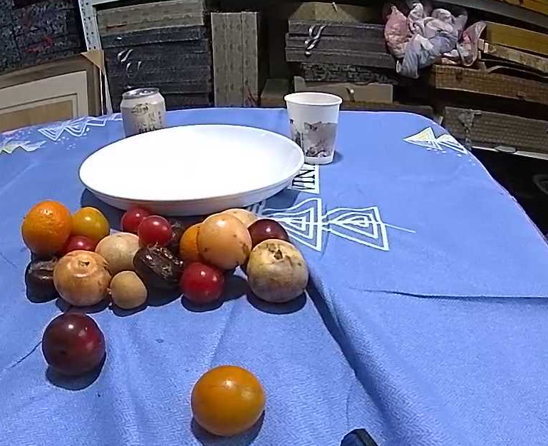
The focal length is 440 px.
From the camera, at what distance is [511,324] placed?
30.3cm

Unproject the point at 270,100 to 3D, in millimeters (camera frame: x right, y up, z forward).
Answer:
(3, 440, 1544)

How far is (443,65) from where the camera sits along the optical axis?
131.3cm

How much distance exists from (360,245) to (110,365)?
23.8 centimetres

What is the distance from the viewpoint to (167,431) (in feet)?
0.717

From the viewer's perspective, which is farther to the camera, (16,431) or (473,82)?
(473,82)

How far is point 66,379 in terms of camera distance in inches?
9.68

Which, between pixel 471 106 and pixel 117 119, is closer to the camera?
pixel 117 119

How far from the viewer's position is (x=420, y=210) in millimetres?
460

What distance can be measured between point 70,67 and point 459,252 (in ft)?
4.859

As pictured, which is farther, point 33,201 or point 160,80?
point 160,80

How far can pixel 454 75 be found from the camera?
4.283ft

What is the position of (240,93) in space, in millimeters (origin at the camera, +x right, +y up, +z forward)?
(-103, 472, 1561)

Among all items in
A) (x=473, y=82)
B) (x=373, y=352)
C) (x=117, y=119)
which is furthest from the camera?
(x=473, y=82)

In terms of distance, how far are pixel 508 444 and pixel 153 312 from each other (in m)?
0.259

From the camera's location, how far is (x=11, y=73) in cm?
144.4

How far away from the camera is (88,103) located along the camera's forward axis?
56.95 inches

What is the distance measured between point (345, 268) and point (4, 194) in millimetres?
454

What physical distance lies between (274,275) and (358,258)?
3.74 inches

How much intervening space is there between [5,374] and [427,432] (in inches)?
10.82

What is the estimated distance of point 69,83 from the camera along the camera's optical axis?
142.0cm

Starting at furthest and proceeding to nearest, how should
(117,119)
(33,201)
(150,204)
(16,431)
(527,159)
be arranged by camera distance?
1. (527,159)
2. (117,119)
3. (33,201)
4. (150,204)
5. (16,431)

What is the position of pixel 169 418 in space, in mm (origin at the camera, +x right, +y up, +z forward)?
(-57, -110, 226)
